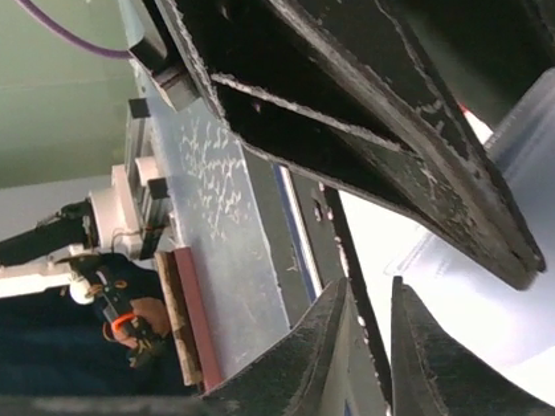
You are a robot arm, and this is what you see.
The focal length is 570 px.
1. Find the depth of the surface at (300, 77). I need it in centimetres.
12.2
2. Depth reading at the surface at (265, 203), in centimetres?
43.0
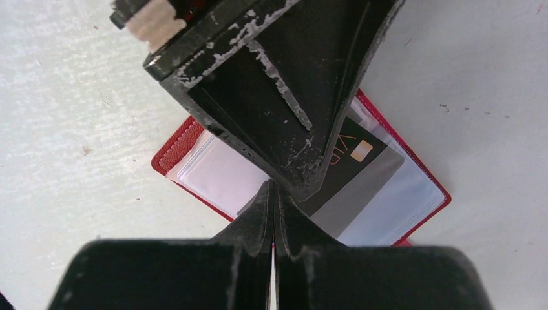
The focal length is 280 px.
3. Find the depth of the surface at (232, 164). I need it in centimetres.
14.5
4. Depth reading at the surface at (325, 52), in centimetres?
8.6
